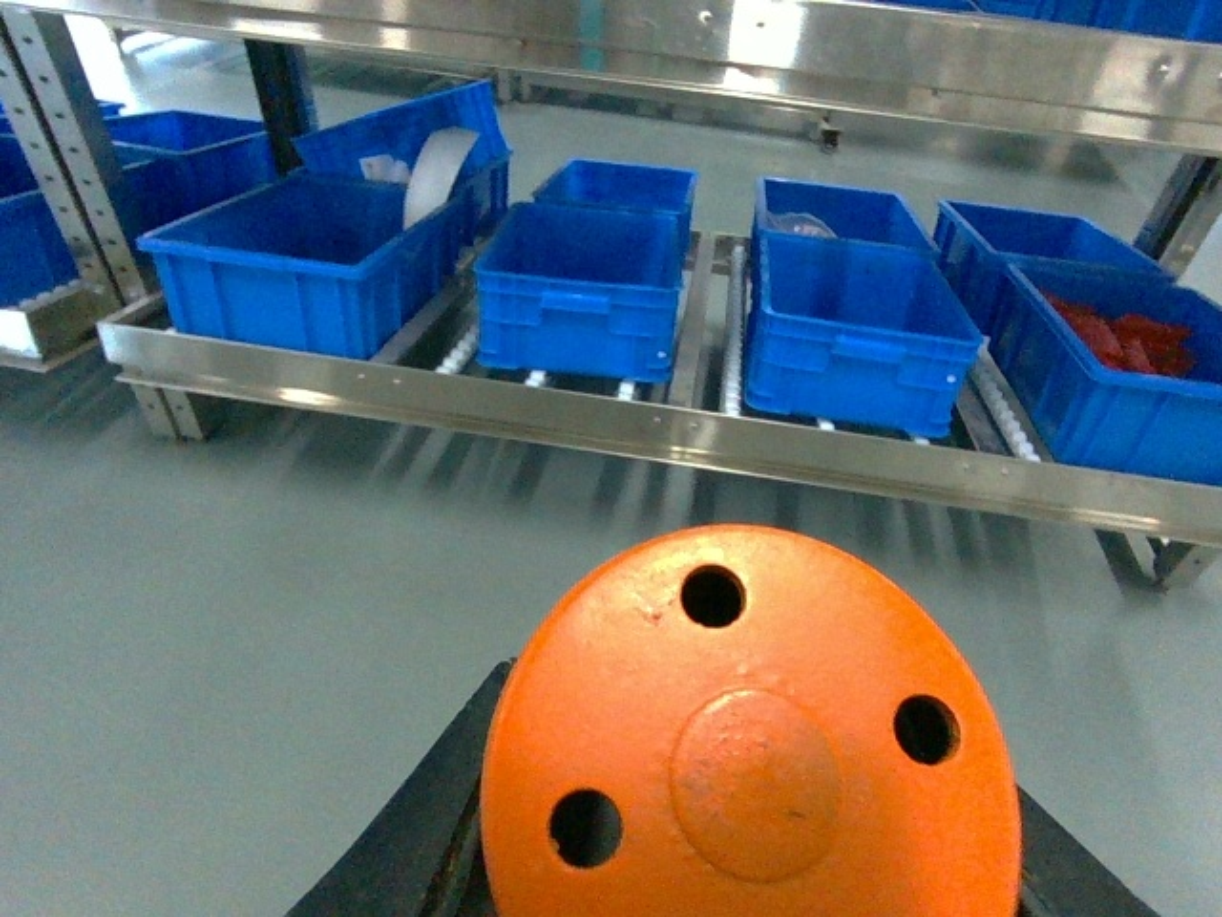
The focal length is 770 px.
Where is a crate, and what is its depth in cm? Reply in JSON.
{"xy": [537, 281], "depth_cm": 115.7}
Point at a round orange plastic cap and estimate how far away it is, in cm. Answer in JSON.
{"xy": [739, 730], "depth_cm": 6.6}
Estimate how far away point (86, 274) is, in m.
1.32
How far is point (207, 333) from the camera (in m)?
1.23
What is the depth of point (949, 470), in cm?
115.3
